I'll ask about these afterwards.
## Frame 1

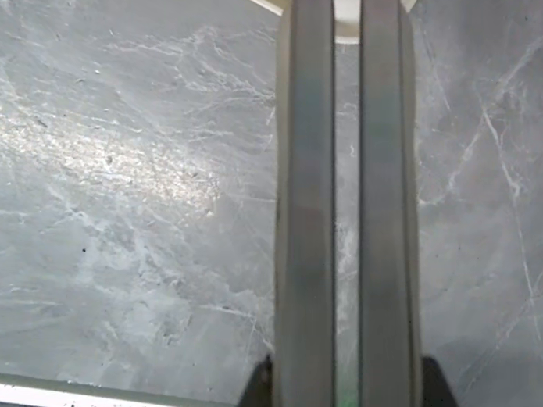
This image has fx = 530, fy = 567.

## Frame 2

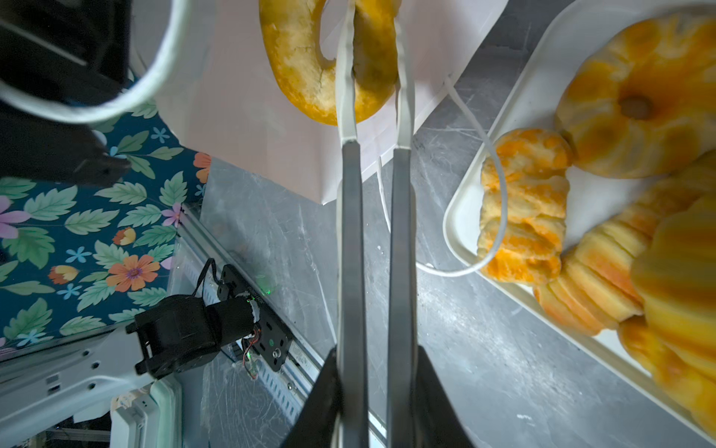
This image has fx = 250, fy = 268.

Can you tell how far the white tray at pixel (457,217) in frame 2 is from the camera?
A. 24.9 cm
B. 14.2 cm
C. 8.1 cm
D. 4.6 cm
A
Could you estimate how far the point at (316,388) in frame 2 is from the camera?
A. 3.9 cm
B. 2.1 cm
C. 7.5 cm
C
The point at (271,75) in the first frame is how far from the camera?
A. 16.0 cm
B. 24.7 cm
B
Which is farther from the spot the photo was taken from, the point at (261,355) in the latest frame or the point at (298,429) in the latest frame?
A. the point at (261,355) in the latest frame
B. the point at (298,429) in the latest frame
A
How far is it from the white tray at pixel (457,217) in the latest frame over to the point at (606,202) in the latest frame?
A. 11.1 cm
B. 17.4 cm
A
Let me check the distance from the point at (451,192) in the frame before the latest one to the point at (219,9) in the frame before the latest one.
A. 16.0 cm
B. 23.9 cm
A
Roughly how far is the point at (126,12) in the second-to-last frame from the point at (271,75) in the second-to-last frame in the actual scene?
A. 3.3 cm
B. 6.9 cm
B
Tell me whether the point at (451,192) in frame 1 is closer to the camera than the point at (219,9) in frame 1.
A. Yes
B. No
B
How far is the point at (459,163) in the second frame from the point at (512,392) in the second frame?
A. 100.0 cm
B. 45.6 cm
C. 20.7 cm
C
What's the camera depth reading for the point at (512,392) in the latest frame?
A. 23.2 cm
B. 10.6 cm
A
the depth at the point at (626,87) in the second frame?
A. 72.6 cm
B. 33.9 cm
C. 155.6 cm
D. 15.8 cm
D
